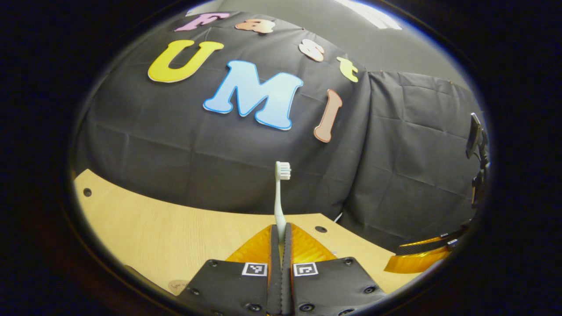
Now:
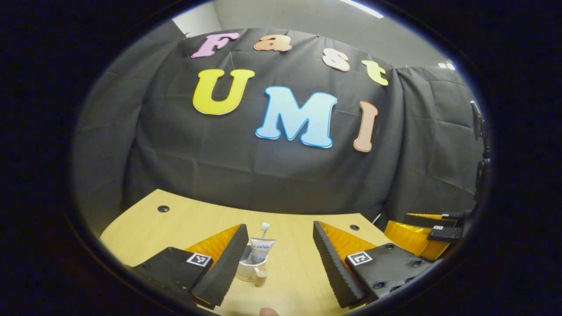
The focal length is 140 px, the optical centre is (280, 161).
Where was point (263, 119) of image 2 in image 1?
[216, 90]
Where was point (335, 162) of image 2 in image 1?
[292, 148]
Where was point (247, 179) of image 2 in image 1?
[183, 163]
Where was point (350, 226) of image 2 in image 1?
[315, 228]
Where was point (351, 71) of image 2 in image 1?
[324, 63]
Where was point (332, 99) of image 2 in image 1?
[297, 81]
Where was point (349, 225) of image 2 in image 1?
[314, 227]
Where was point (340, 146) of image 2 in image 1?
[300, 131]
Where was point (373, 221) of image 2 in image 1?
[335, 221]
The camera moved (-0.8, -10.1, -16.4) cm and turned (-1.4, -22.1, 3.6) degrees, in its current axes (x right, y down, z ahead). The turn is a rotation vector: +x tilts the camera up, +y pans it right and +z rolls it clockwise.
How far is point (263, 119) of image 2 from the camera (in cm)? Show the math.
Same point in image 1: (216, 90)
Lens distortion: too large to triangulate
Depth ≈ 72.9 cm
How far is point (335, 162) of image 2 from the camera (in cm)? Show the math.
Same point in image 1: (292, 148)
Lens distortion: small
Without the rotation = (292, 148) rotated by (1.4, 22.1, -3.6) degrees = (350, 140)
Parallax in y = 140 - 162 = -22 px
Pixels from centre = 140 - 161 = -21 px
Depth = (focal length · move down - pixels from centre · move ahead) / parallax = (140 · (-10.1) - (-21) · (-16.4)) / (-22) = (-1414 - 344.4) / (-22) = -1758.4 / (-22) = 79.9 cm
